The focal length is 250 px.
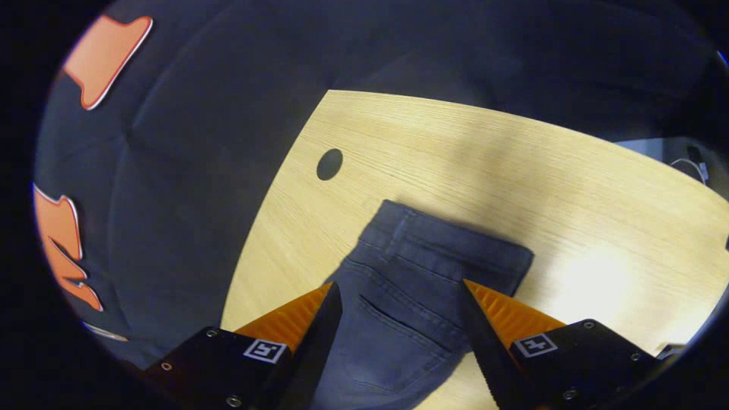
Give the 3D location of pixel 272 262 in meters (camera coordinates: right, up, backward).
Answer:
(-0.167, -0.117, -0.409)

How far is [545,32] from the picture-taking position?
1.058 ft

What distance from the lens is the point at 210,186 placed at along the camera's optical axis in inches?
15.37

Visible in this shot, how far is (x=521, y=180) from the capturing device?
0.660 ft

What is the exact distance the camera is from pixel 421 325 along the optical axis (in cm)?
20.0

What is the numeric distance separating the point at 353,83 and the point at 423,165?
330mm

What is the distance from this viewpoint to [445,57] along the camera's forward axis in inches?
19.25

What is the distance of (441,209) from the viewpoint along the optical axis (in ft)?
0.81

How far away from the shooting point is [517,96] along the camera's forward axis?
59.0 centimetres

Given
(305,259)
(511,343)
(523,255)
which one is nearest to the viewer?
(511,343)

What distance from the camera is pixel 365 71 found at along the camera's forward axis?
1.556 ft

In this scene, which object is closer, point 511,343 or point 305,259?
point 511,343

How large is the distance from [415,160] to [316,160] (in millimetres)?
189

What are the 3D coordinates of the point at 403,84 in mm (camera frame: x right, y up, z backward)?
(94, 346, -549)

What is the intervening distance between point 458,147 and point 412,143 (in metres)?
0.06

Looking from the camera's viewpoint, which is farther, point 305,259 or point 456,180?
point 305,259

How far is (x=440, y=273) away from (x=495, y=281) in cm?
5.1

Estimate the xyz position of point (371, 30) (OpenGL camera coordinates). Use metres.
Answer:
(0.003, 0.421, -0.400)

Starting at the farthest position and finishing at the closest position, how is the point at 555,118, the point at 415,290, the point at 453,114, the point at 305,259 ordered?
the point at 555,118, the point at 305,259, the point at 453,114, the point at 415,290

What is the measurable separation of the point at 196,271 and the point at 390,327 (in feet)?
1.56

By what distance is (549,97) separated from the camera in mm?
564

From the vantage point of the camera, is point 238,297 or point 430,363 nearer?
point 430,363

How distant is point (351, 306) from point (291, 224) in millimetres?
203
